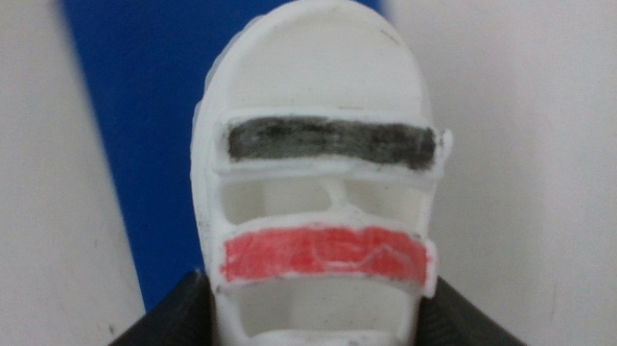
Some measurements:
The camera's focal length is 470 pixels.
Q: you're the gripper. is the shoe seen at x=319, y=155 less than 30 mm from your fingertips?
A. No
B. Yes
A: A.
